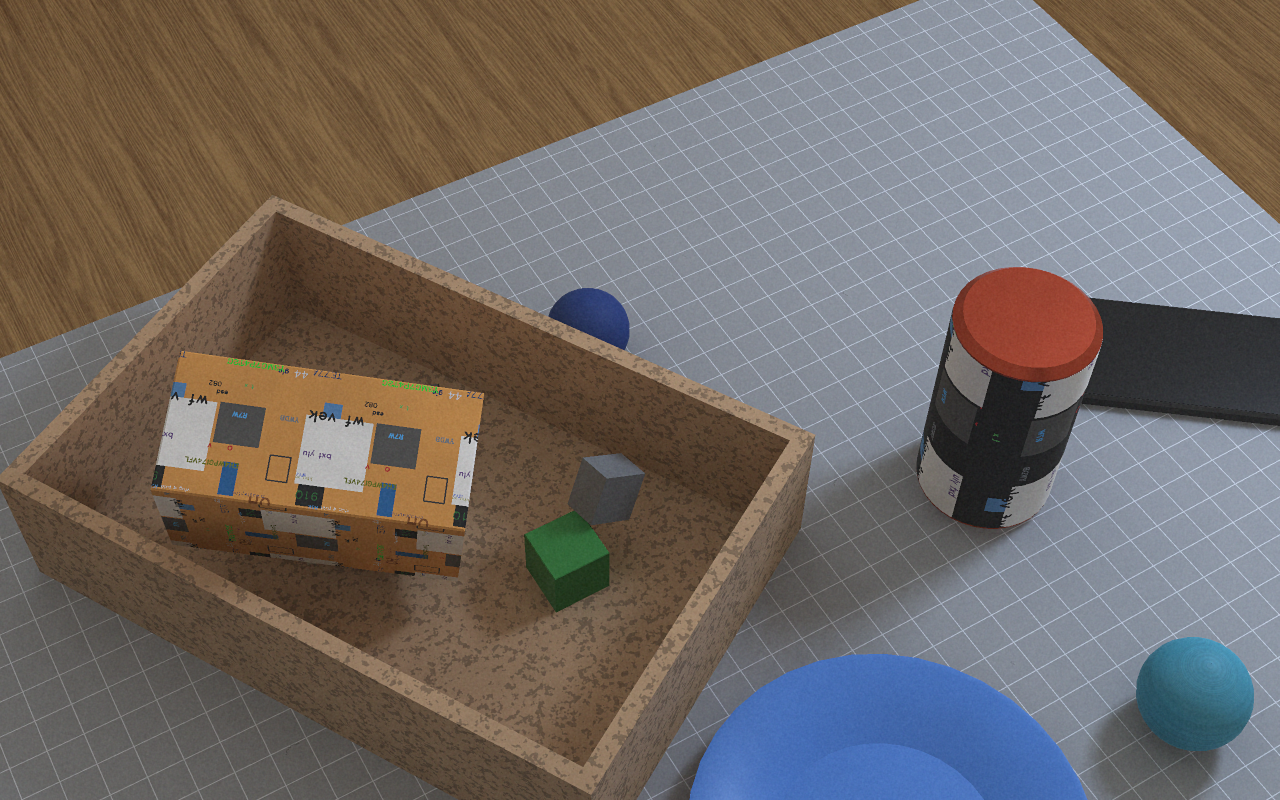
The camera sees the surface at <289, 46> at a depth of 2.020 meters.
Straight-line distance, the box at <317, 466> to the ball at <1195, 694>: 0.381 meters.
The distance from the block at <606, 488> to the surface at <289, 46> is 1.368 meters.
From the camera's viewpoint, the closer of the box at <317, 466> and the surface at <218, 9> is the box at <317, 466>.
Of the two, the ball at <1195, 694> and the surface at <674, 173>, the one nearest the camera is the ball at <1195, 694>.
The camera is separated from the block at <606, 488> by 0.789 meters.
Between the surface at <390, 362> and the surface at <483, 344>, the distance is 0.069 meters.
The estimated depth of the surface at <483, 344> from the camera is 0.850 meters.
